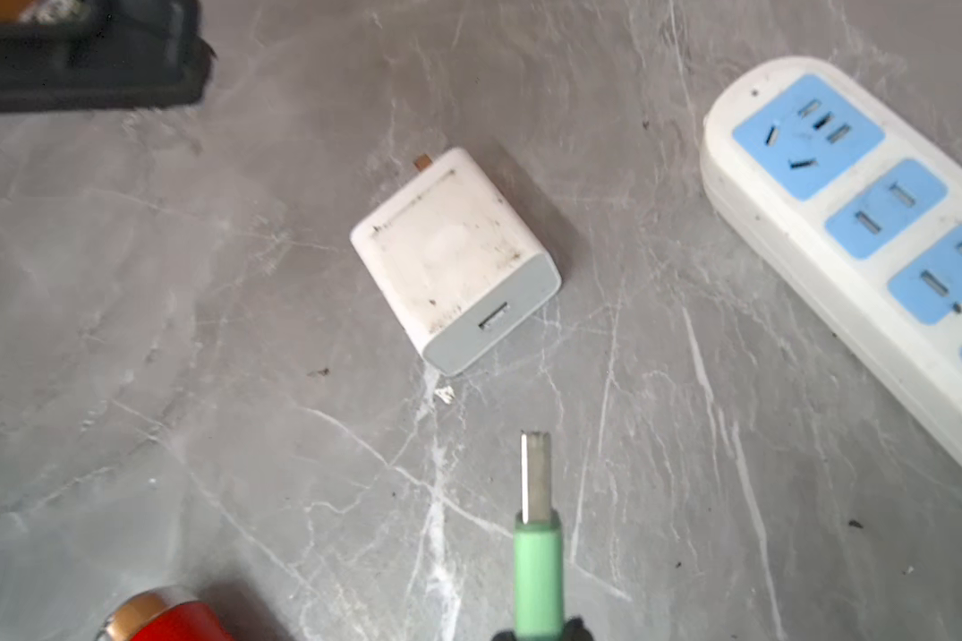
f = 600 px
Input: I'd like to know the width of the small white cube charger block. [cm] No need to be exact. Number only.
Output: 5
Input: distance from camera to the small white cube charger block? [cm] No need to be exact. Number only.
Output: 20
